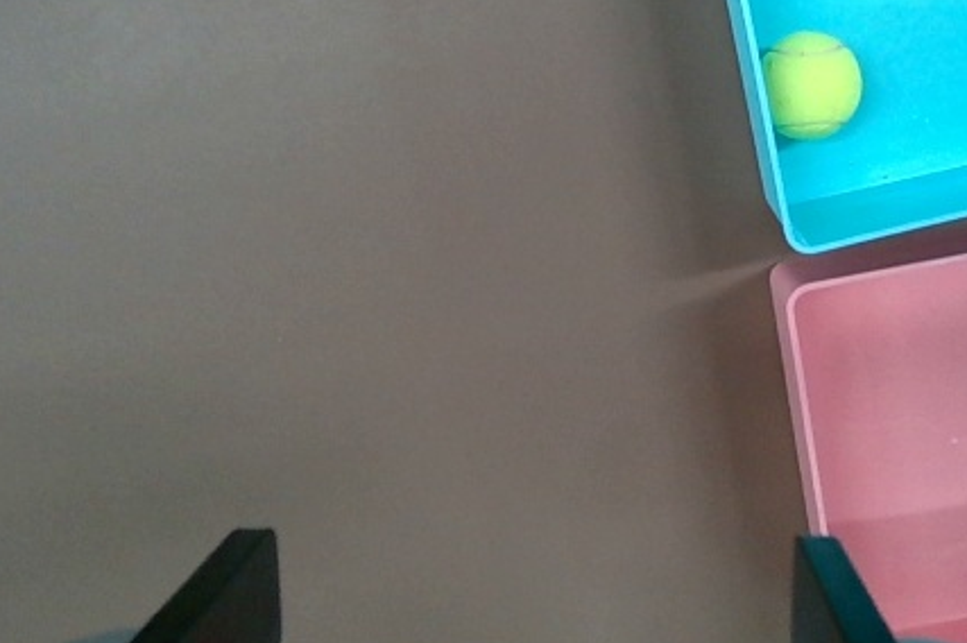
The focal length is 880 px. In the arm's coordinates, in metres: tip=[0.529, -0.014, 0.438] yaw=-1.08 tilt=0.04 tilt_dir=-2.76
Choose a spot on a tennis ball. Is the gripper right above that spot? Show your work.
Tennis ball: pixel (809, 69)
Going straight down, the gripper lands at: (581, 226)
Offset right in the picture ~ 0.142 m
Offset up in the picture ~ 0.102 m
Picture right, in the arm's axes = (cos(yaw), sin(yaw)) = (cos(-1.08), sin(-1.08)) = (0.471, -0.882)
Picture up, in the arm's axes = (-sin(yaw), cos(yaw)) = (0.882, 0.471)
Move = offset right * picture right + offset up * picture up = 0.142 * (0.471, -0.882) + 0.102 * (0.882, 0.471) = (0.157, -0.077) m
Goal = tip + move = (0.529, -0.014) + (0.157, -0.077) = (0.686, -0.091) m
Distance to move = sqrt(0.157**2 + (-0.077)**2) = 0.175 m
Lined up (within 0.02 m)? 0.175 >= 0.02, so no
